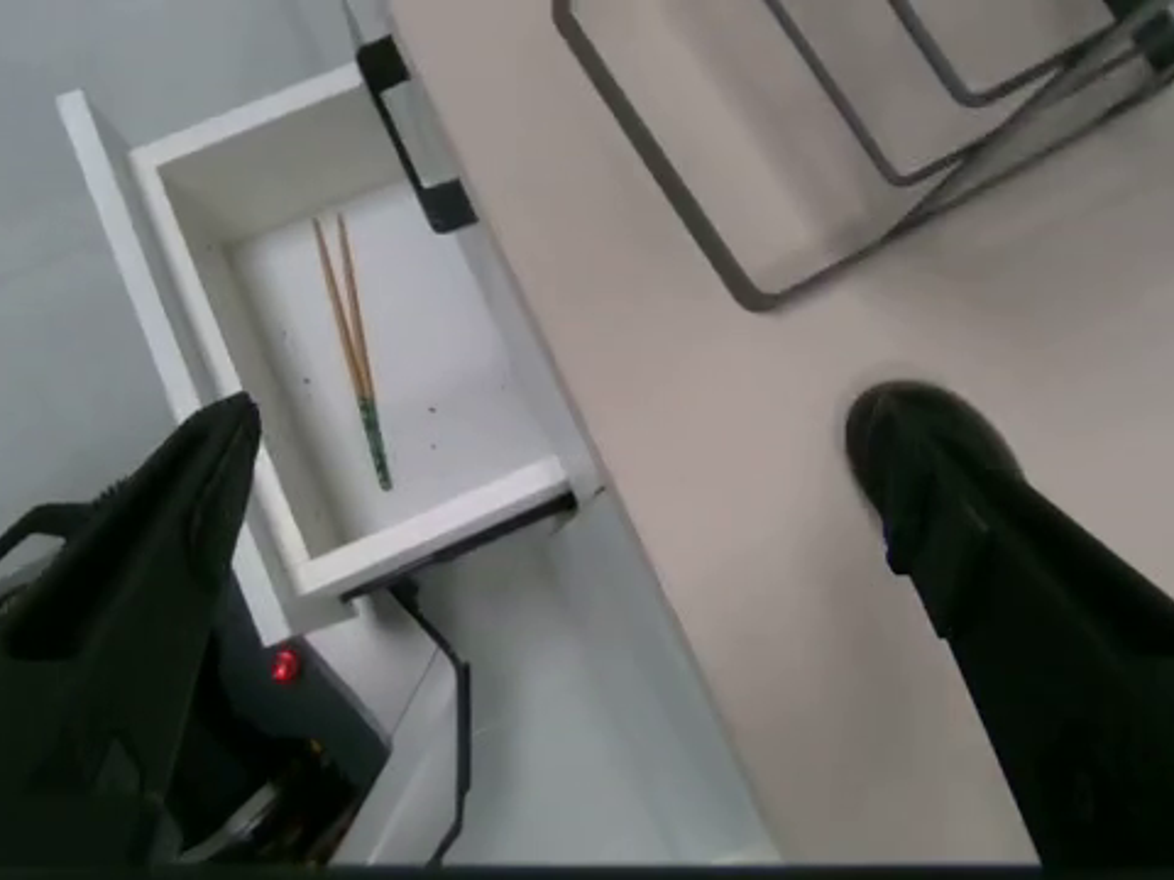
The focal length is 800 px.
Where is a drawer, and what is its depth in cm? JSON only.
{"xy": [214, 194], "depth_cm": 58.3}
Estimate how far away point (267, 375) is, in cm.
62.9
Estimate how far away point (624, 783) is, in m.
0.933
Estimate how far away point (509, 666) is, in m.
0.944
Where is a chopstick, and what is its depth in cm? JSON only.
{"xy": [355, 345], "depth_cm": 65.2}
